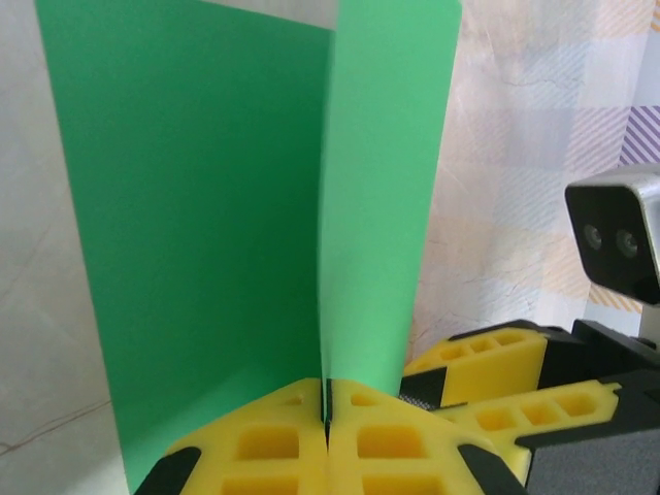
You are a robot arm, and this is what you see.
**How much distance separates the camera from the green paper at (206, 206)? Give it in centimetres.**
~8.8 cm

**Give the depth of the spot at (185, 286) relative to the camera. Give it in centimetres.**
~8.8 cm

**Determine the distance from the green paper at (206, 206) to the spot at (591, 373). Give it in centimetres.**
~15.8 cm

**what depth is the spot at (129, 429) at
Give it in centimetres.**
~8.5 cm

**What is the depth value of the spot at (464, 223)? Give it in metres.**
~0.188 m

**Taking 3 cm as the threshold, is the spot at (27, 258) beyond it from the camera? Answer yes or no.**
yes

